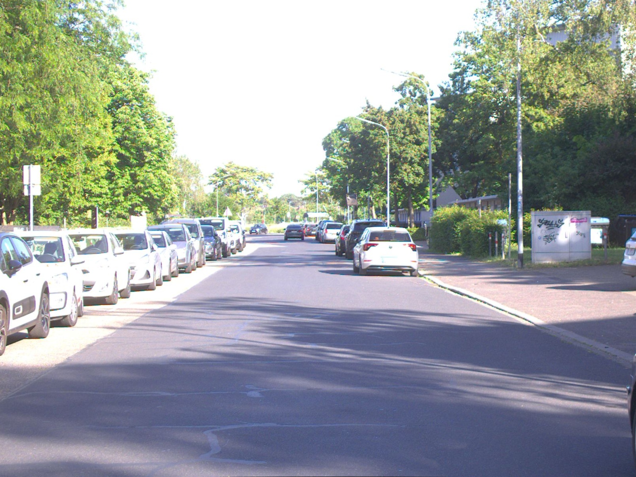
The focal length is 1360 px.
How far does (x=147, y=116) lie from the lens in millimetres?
67834

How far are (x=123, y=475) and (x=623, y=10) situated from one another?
30.2 metres

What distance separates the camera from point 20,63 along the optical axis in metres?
35.4

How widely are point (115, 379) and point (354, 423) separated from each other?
151 inches

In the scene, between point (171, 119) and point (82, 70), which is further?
point (171, 119)

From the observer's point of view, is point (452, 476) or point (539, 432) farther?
point (539, 432)

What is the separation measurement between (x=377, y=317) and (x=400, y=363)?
7.17 metres

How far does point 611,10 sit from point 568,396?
2683cm

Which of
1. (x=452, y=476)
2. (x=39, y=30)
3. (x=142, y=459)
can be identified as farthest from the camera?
(x=39, y=30)

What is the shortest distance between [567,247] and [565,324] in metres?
20.3

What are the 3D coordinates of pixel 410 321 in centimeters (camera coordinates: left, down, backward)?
(-141, 126, -2070)

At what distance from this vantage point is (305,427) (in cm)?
1005

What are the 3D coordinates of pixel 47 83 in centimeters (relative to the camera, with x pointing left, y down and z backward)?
(770, -439, -3882)

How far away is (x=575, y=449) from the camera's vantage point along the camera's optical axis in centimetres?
907

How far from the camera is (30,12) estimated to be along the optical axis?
3727 centimetres

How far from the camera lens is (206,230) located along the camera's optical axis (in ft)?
172

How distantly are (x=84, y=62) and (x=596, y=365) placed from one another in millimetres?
26970

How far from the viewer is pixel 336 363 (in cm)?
1458

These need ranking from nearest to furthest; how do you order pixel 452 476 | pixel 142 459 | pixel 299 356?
pixel 452 476, pixel 142 459, pixel 299 356

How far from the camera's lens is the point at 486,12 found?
37.0 meters

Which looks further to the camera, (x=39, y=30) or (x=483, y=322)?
(x=39, y=30)

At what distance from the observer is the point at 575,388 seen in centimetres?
1246

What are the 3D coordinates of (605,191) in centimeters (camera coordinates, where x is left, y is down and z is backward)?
(-1278, -206, -6051)
